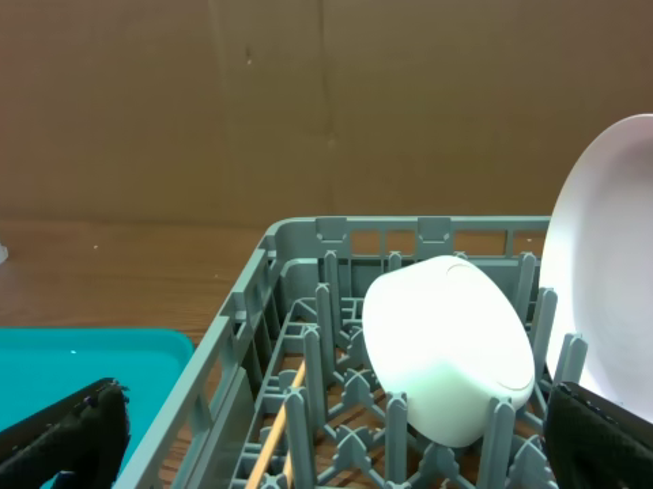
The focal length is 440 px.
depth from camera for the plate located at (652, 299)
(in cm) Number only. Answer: 25
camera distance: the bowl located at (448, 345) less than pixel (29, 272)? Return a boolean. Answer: True
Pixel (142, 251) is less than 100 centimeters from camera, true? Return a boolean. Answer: True
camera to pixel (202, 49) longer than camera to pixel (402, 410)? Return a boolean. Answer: True
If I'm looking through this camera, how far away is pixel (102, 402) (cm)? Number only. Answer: 9
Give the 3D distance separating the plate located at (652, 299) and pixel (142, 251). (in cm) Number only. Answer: 58
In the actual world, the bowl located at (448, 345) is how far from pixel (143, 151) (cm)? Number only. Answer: 58
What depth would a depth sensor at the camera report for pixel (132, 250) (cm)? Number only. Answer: 63
